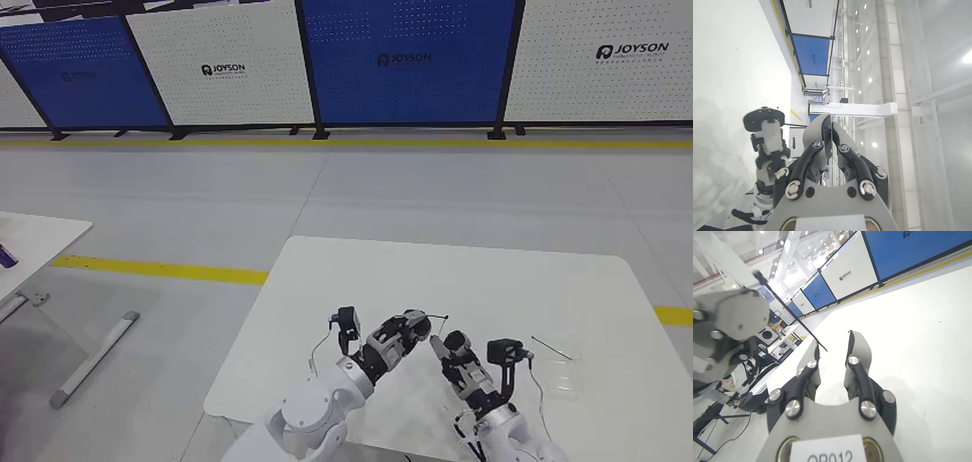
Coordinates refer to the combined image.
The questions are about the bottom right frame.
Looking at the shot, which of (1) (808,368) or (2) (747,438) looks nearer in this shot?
(1) (808,368)

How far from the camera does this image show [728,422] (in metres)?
1.843

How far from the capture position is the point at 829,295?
8.840ft

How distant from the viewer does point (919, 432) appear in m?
0.117

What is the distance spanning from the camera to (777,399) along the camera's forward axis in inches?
2.55

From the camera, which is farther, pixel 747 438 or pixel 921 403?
pixel 747 438

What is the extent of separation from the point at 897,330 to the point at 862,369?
220mm

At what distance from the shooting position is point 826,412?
57mm

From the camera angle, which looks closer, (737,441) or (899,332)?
(899,332)

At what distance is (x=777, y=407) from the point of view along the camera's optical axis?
62 millimetres

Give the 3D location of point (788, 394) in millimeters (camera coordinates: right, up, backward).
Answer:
(-34, -37, -65)

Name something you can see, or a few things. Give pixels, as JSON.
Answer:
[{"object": "thin black zip tie", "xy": [791, 311]}]

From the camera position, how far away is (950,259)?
4.119 ft

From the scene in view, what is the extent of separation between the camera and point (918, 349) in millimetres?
187

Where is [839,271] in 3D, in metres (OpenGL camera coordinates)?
(0.011, 1.456, -2.073)

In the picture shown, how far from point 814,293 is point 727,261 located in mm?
2441

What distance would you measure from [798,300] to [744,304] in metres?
3.877

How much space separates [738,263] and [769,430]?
4.485 m
